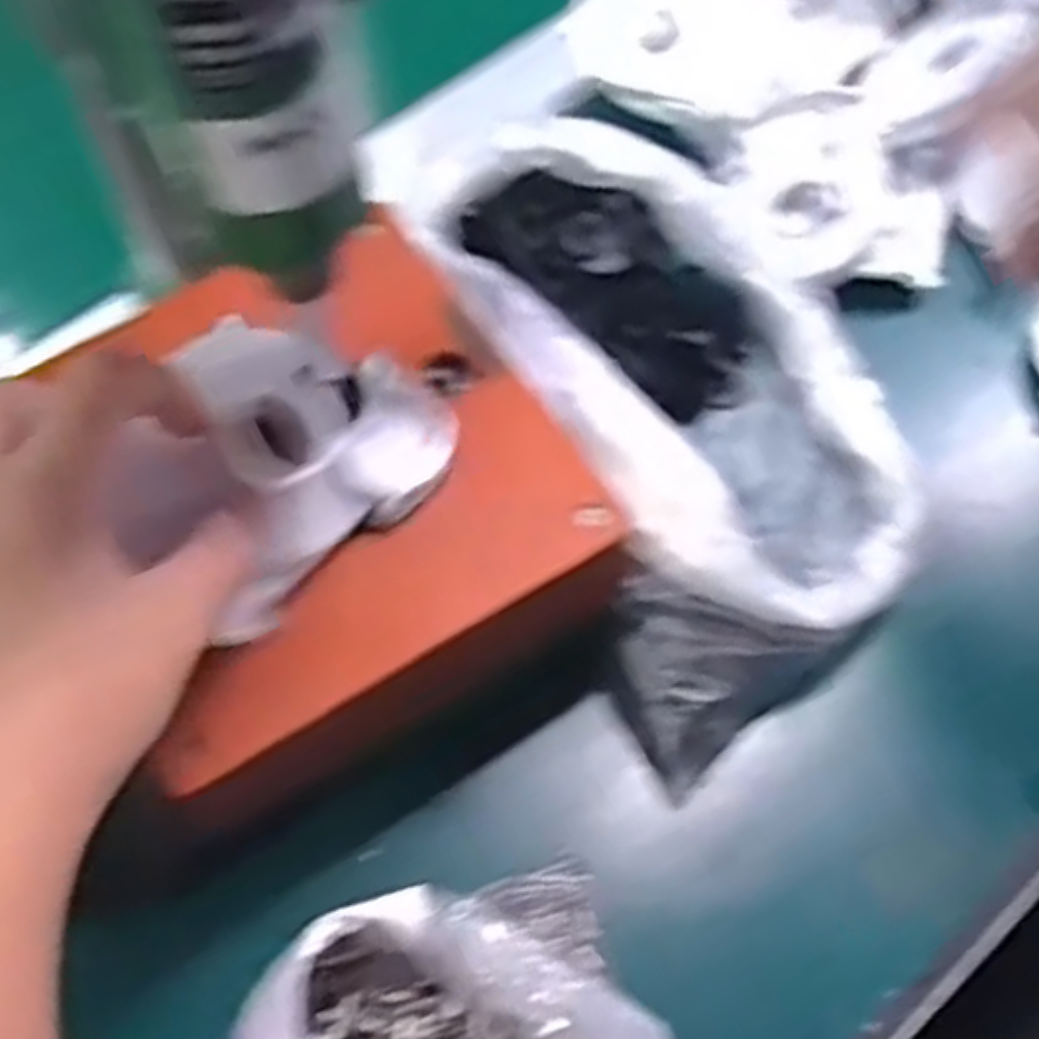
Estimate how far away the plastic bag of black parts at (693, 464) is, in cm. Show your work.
Edge pixels: (546, 120), (801, 698)
True size ≈ 22.3 cm
Size in the image = sqrt((801 - 546)^2 + (698 - 120)^2) = 632 px
Focal length ≈ 1260 px
Distance = focal length * true size / size in the image = 1260 * 22.3 / 632 = 44.5 cm
